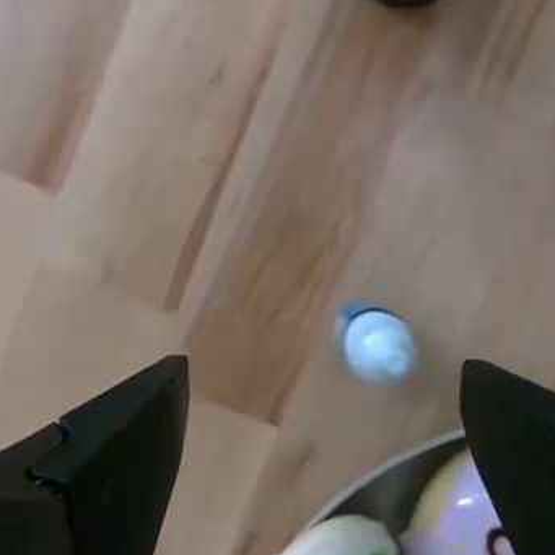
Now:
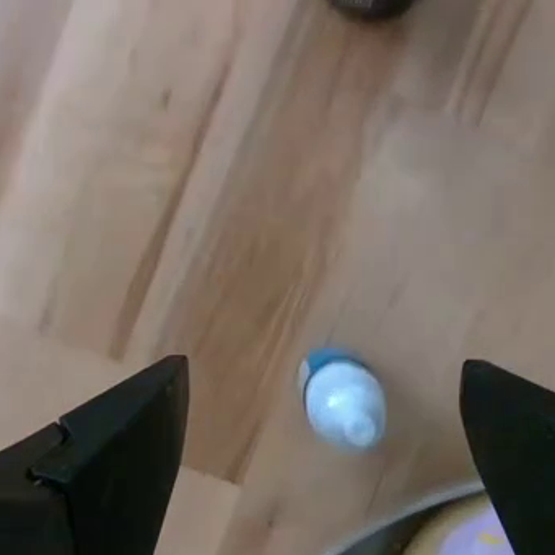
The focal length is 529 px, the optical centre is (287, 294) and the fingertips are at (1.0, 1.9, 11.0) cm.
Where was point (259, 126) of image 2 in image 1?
[300, 104]
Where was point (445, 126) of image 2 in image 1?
[468, 106]
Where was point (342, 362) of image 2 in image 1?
[375, 312]
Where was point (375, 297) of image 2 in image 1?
[403, 258]
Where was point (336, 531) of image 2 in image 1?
[364, 465]
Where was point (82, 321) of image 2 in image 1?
[139, 279]
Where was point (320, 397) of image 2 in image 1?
[356, 341]
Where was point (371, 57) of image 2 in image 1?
[403, 43]
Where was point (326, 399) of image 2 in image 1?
[363, 336]
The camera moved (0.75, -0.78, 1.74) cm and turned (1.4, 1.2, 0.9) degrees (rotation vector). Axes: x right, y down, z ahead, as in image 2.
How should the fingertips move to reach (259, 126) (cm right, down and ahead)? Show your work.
Same point in image 1: (300, 104)
Lens distortion: small
Without the rotation = (300, 104) rotated by (-1.4, -1.2, -0.9) degrees = (286, 118)
Shift in x = 286 - 259 = 27 px
Pixels from centre = 286 - 287 = -1 px
Depth = (focal length * move right - pixels from centre * move ahead) / shift = (529 * 0.75 - (-1) * 1.74) / 27 = (396.75 - (-1.74)) / 27 = 398.49 / 27 = 14.8 cm
Right of the camera = (x - centre x) * depth / focal length = (259 - 287) * 14.8 / 529 = -0.8 cm
Down from the camera = (y - centre y) * depth / focal length = (126 - 294) * 14.8 / 529 = -4.7 cm
From the fingertips = (right, down, depth) - fingertips = (-0.8, -4.7, 14.8) - (1.0, 1.9, 11.0) = (-1.8, -6.6, 3.8) cm
Between the fingers? no
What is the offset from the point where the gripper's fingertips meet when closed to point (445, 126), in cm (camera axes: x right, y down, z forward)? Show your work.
Same point in image 1: (468, 106)
Lens distortion: small
Without the rotation = (468, 106) rotated by (-1.4, -1.2, -0.9) degrees = (451, 119)
Shift in y = 119 - 126 = -7 px, too small to triangulate
Estimated depth ≈ 14.7 cm
Right of the camera = (x - centre x) * depth / focal length = (445 - 287) * 14.7 / 529 = 4.4 cm
Down from the camera = (y - centre y) * depth / focal length = (126 - 294) * 14.7 / 529 = -4.7 cm
From the fingertips = (right, down, depth) - fingertips = (4.4, -4.7, 14.7) - (1.0, 1.9, 11.0) = (3.4, -6.6, 3.7) cm
Between the fingers? no
